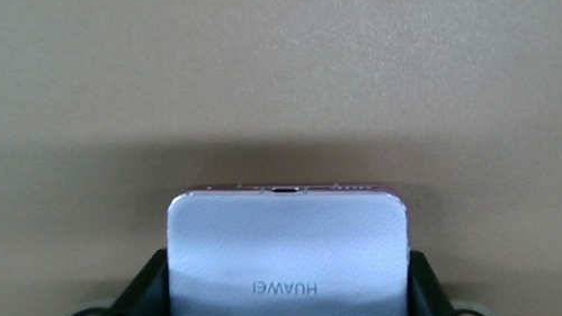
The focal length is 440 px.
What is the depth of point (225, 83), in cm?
14.5
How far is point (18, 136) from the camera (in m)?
0.15
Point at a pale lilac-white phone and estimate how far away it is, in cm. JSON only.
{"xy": [287, 274], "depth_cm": 12.9}
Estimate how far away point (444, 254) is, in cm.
14.5
